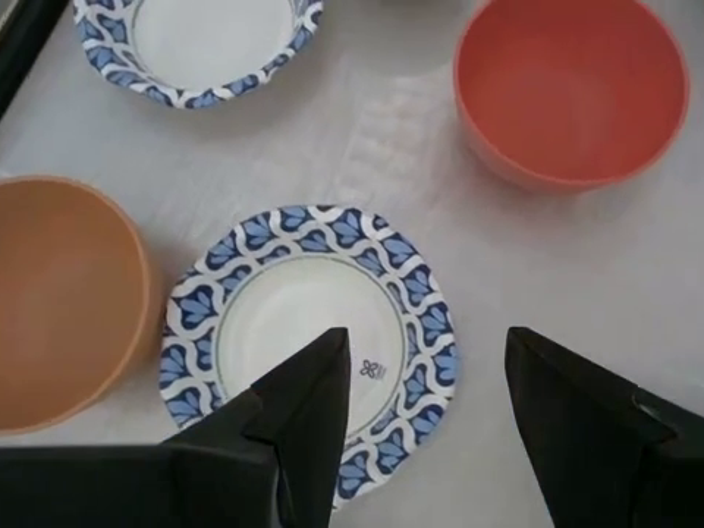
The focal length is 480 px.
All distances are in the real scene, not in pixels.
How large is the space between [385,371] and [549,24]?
284 mm

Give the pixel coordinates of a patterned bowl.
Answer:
(310, 336)

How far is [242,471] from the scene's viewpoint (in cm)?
4.9

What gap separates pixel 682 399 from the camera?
328 mm

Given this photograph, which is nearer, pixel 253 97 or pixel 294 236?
pixel 294 236

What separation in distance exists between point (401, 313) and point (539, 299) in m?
0.105

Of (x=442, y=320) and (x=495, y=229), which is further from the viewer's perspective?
(x=495, y=229)

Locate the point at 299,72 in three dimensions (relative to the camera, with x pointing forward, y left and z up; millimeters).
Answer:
(397, 42, 158)

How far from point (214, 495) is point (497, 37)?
37.3 cm

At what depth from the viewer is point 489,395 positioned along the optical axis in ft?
1.099

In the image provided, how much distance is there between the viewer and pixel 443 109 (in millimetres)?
386

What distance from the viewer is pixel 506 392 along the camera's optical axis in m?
0.335

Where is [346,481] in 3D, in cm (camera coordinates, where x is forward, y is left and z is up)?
(30.9, 0.3, -14.2)

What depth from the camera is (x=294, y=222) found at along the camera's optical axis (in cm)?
33.2

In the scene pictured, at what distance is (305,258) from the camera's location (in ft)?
1.170

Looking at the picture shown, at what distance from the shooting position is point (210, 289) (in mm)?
338

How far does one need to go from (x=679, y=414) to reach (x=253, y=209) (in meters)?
0.338

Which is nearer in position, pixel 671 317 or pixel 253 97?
pixel 671 317
